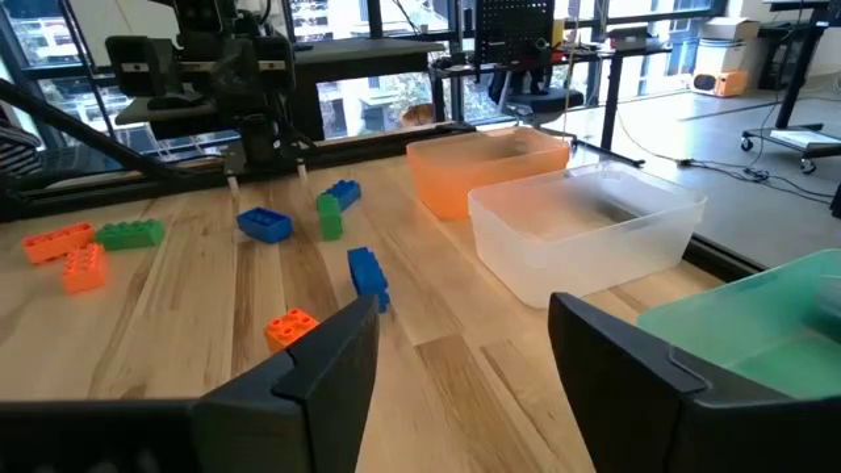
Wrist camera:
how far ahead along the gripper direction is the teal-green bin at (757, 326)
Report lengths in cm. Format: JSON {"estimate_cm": 15.1}
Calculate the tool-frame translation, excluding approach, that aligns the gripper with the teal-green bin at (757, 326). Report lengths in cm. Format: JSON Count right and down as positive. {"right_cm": 21.2, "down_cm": 10.1}
